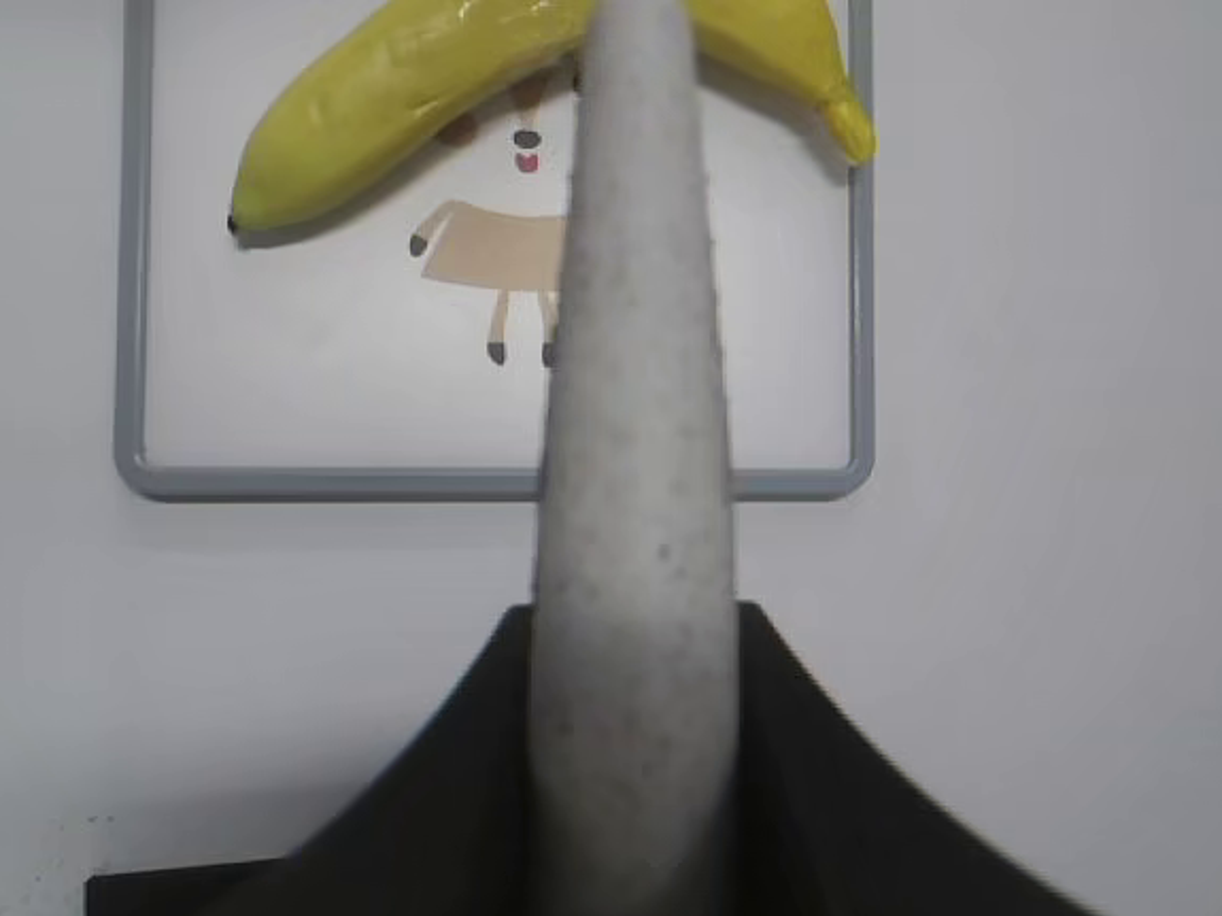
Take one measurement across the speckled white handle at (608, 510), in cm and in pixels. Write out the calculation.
Physical size ≈ 1.7 cm
Edge pixels: (540, 510), (730, 510)
Apparent size = 730 − 540 = 190 px
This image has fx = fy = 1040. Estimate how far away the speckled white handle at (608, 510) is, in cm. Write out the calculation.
Distance from the camera = focal length × physical size / apparent size = 1040 × 1.7 / 190 = 9.3 cm
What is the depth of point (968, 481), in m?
0.338
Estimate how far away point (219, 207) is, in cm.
29.9
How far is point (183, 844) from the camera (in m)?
0.300
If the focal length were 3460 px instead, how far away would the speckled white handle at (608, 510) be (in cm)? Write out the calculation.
Distance from the camera = focal length × physical size / apparent size = 3460 × 1.7 / 190 = 31.0 cm
